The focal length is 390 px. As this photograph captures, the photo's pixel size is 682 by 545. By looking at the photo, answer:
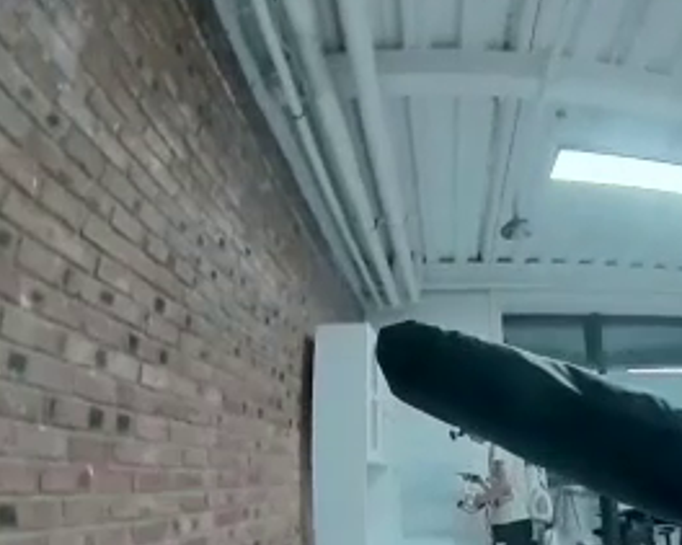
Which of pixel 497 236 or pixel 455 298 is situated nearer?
pixel 497 236

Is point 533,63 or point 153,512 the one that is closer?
point 153,512

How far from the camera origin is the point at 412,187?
2.569m

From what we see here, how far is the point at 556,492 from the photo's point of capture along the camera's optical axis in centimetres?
250.9

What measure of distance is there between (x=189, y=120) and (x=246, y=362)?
78.0 cm

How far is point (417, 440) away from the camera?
2.694m

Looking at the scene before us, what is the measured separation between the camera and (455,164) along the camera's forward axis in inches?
91.62

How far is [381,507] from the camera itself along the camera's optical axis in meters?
2.021

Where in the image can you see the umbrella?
[567,430]

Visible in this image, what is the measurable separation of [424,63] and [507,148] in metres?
0.754

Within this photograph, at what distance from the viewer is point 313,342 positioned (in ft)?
6.896

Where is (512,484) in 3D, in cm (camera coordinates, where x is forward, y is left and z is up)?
(187.2, -94.1, -121.2)

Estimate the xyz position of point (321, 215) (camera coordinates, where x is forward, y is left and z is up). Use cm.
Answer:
(232.5, 10.9, 31.3)

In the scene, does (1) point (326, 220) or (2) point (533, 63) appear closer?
(2) point (533, 63)

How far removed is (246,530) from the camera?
3.861 feet

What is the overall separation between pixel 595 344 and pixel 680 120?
2.253 m

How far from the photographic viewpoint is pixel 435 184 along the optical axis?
251.8cm

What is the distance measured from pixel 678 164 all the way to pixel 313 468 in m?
2.214
